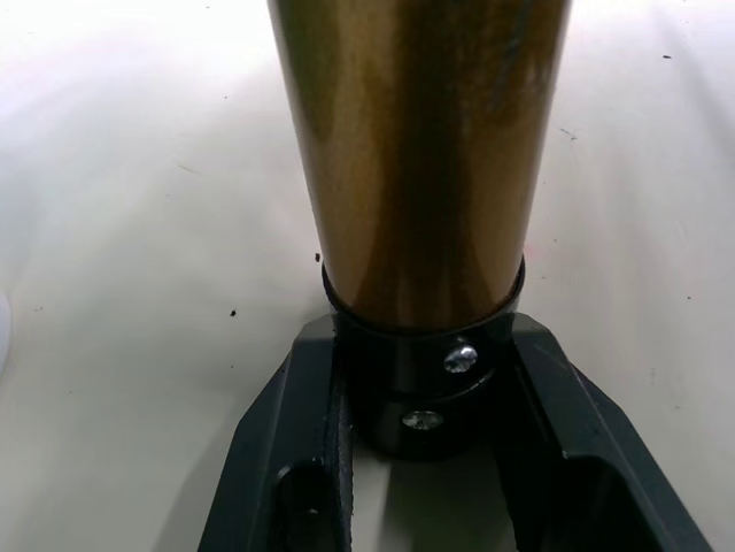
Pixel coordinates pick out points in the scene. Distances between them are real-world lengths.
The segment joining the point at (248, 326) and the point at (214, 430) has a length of 27 millimetres.
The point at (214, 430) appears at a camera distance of 94 millimetres.
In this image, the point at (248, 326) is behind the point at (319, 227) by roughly 50 millimetres.
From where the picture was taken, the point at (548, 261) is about 119 millimetres away.
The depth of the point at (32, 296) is 123 millimetres.
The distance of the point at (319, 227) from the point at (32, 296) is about 106 millimetres.
